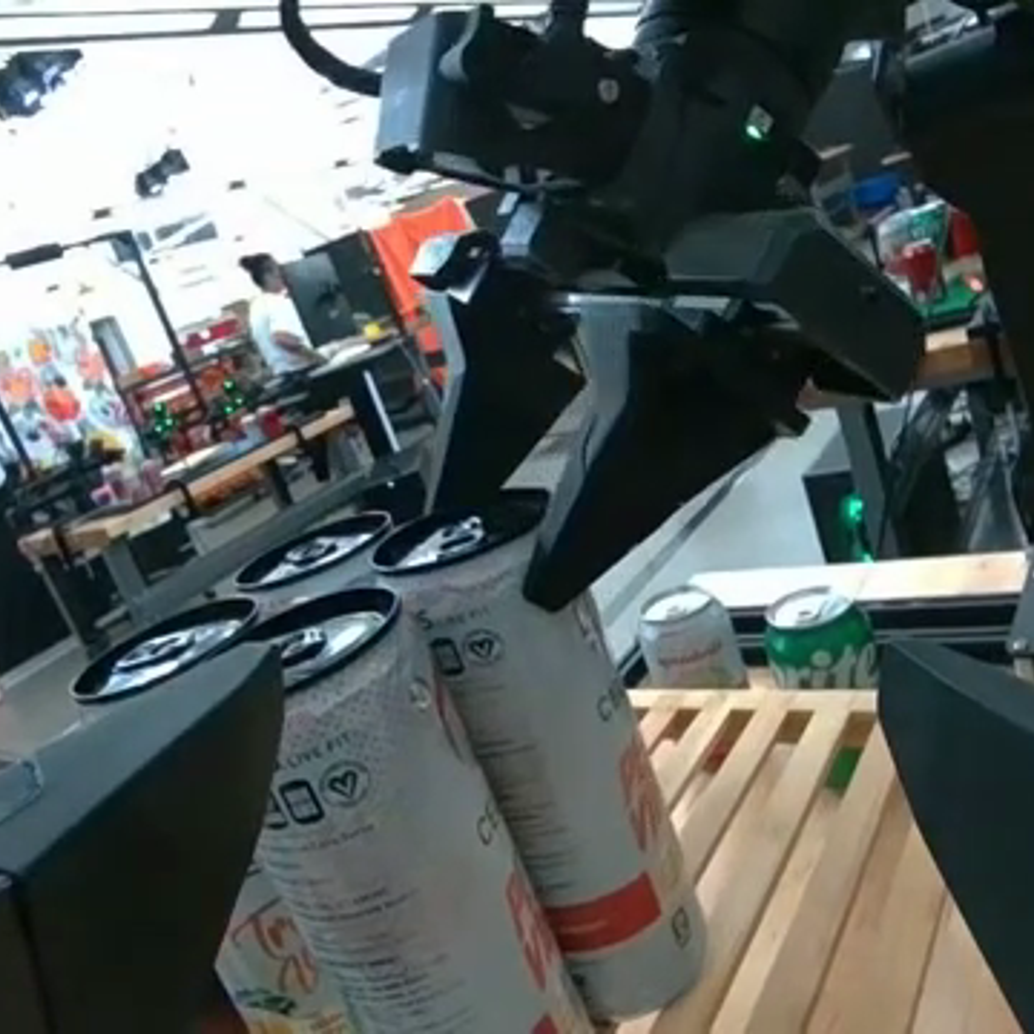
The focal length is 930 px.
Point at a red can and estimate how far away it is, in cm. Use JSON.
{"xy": [917, 254], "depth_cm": 194.2}
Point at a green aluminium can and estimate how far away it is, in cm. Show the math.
Pixel: (822, 641)
Edges: (765, 639), (871, 639)
Size in the image = 871 − 765 = 106 px
Physical size ≈ 6.3 cm
Distance = focal length × physical size ÷ size in the image = 930 × 6.3 ÷ 106 = 55.3 cm
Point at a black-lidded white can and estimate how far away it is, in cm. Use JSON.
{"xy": [317, 564], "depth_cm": 28.7}
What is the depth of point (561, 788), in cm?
25.1
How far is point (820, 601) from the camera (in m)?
0.591
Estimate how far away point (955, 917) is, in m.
0.275
